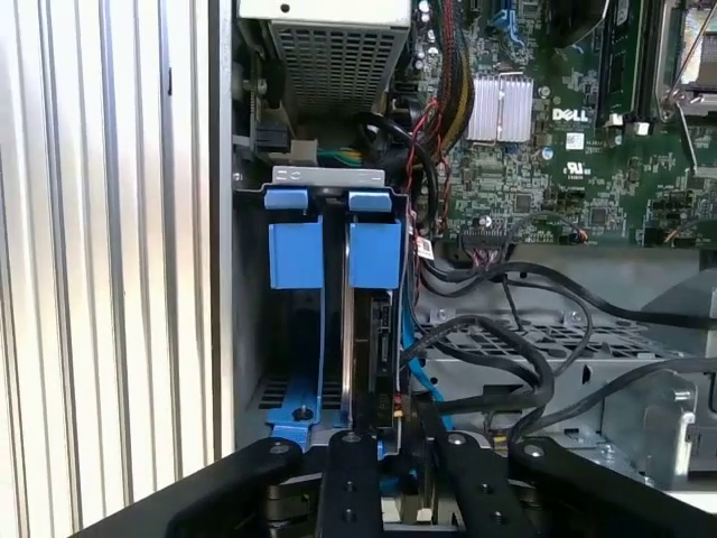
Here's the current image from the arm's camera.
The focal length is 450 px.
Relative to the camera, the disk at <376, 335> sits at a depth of nineteen centimetres.
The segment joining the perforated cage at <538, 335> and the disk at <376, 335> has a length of sixteen centimetres.
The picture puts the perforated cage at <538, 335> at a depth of thirty centimetres.
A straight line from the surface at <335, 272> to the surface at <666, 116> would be twenty-eight centimetres long.
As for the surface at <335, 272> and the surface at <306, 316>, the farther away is the surface at <306, 316>.
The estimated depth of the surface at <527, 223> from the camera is thirty-two centimetres.
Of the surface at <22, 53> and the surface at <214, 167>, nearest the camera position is the surface at <214, 167>.
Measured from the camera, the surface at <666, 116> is thirty-two centimetres away.
